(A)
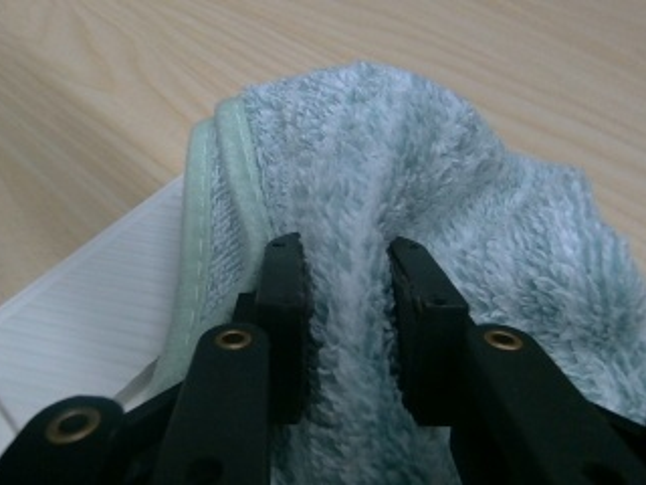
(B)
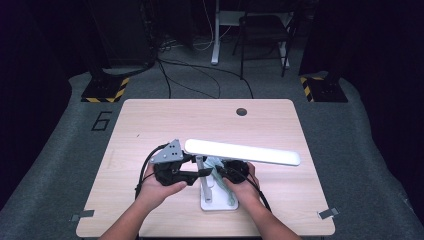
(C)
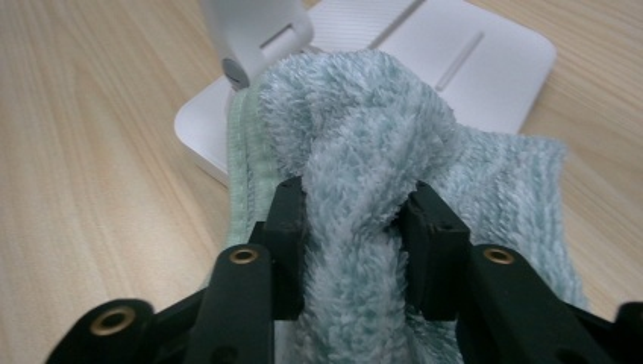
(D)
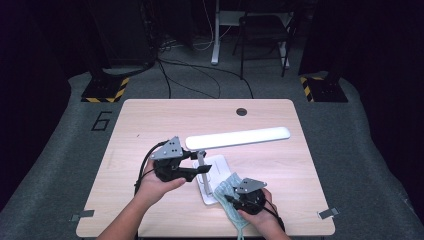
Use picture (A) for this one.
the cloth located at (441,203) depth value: 12cm.
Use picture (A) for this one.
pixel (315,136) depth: 12cm.
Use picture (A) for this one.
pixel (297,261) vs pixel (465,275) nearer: Pixel (297,261).
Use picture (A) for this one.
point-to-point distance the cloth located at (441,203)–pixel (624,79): 14cm.
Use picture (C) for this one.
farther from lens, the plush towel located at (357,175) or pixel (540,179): Pixel (540,179).
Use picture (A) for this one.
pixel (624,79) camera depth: 20cm.
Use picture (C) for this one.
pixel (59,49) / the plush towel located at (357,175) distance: 20cm.
